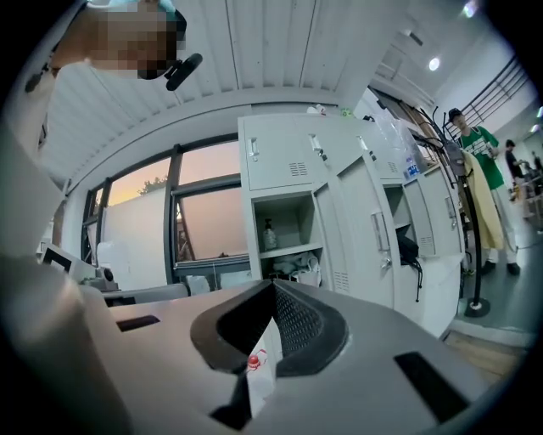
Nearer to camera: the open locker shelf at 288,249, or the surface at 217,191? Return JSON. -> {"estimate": "open locker shelf at 288,249"}
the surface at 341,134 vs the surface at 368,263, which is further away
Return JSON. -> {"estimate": "surface at 341,134"}
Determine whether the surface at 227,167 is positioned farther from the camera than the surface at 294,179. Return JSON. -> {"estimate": true}
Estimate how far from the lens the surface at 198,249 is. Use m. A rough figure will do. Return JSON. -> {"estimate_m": 1.25}
